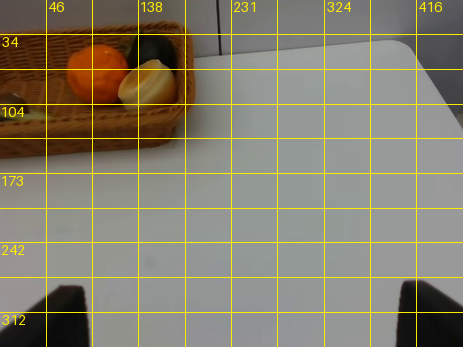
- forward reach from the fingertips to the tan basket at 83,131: 37.1 cm
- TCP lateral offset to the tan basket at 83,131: Left by 15.3 cm
